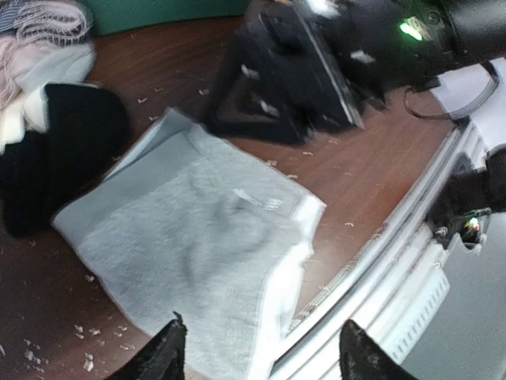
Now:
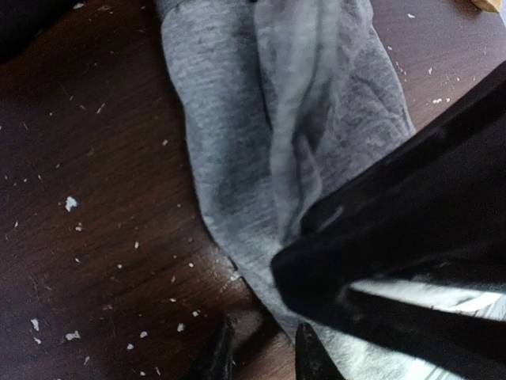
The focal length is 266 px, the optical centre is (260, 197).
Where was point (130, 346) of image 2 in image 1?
[120, 334]
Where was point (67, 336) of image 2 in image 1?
[94, 331]
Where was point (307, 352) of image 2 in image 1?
on the gripper
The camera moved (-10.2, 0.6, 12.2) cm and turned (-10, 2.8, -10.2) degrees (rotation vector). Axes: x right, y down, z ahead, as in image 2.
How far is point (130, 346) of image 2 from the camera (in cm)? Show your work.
Match in image 1: (120, 334)
Lens distortion: too large to triangulate
Depth by eye ≈ 8.1 cm
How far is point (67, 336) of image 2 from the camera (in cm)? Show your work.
Match in image 1: (94, 331)
Lens distortion: too large to triangulate
Depth by eye ≈ 7.2 cm
